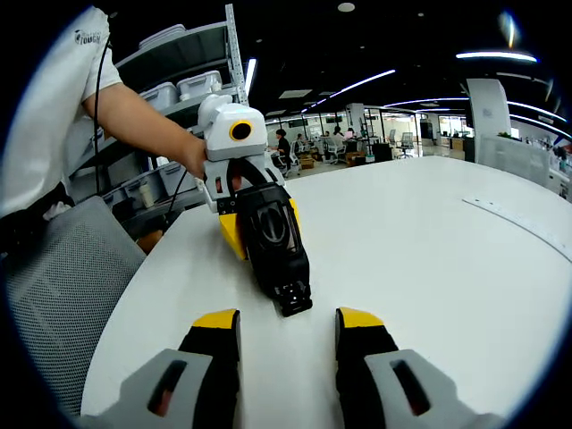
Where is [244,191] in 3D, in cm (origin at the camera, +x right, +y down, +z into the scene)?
(-3.8, -2.5, 15.7)

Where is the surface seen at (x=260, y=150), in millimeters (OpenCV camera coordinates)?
(-36, -88, 224)

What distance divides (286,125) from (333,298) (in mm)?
5839

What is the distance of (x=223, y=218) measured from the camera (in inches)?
7.35

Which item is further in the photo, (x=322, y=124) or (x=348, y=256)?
(x=322, y=124)

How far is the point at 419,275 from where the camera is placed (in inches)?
5.18

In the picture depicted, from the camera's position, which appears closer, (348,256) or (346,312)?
(346,312)

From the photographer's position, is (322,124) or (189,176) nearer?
(189,176)

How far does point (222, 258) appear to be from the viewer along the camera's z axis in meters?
0.23

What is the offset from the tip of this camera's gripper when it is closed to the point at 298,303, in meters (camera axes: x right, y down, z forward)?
(0.003, -0.002, 0.003)

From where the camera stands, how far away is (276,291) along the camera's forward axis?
0.449 ft

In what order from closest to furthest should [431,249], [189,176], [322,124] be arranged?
[431,249]
[189,176]
[322,124]

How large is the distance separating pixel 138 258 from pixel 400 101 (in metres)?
6.86

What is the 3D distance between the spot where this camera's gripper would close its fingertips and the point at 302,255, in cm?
4.0

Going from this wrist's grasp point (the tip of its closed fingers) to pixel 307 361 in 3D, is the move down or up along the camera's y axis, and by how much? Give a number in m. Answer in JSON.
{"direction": "down", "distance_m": 0.024}

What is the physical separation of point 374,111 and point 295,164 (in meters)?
3.44

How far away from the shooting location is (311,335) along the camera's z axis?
0.11m

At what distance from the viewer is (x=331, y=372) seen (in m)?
0.08

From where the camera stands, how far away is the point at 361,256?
7.02 inches

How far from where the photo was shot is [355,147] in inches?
181.86

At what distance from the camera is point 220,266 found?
0.21 metres

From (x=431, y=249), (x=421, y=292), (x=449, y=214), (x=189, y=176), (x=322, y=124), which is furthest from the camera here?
(x=322, y=124)

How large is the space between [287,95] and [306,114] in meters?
0.95

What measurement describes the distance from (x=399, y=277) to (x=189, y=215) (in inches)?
19.18

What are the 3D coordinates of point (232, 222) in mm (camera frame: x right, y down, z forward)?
(-57, 2, 186)

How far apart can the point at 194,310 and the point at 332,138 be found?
550.7cm

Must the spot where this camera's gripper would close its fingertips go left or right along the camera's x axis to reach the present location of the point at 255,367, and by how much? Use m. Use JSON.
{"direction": "left", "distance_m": 0.026}
